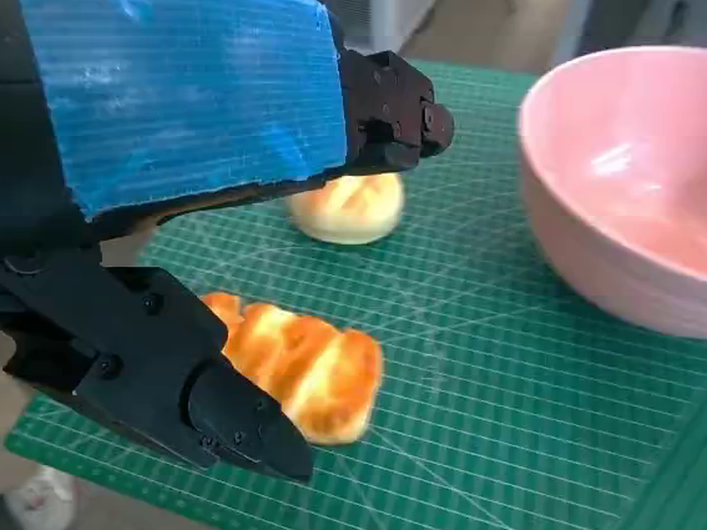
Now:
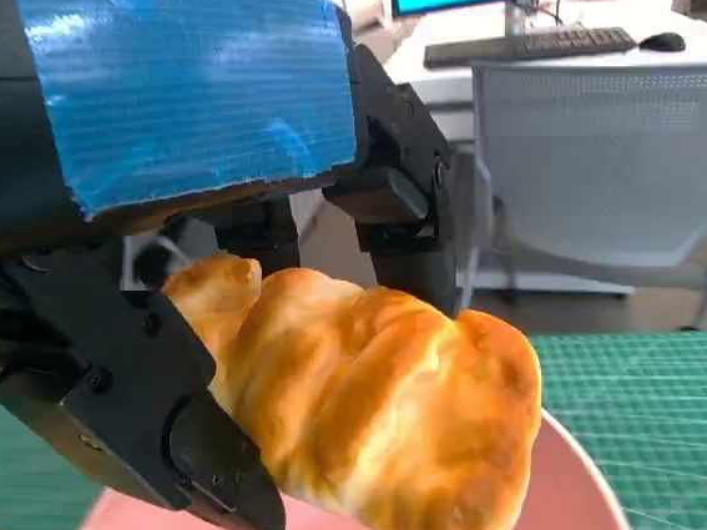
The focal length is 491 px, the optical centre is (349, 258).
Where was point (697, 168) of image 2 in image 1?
out of view
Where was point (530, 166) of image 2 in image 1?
out of view
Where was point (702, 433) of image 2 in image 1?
out of view
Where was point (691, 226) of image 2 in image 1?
out of view
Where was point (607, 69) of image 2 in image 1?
out of view
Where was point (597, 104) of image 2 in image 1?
out of view
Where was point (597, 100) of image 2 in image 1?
out of view
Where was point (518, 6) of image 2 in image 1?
out of view
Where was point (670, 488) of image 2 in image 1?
out of view
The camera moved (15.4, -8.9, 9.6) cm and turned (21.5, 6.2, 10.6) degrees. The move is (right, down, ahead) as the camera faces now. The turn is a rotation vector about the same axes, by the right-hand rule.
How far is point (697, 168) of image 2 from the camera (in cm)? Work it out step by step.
Match in image 1: out of view, so can't triangulate
Depth ≈ 76.6 cm
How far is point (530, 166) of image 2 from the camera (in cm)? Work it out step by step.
Match in image 1: out of view, so can't triangulate
Depth ≈ 86.1 cm
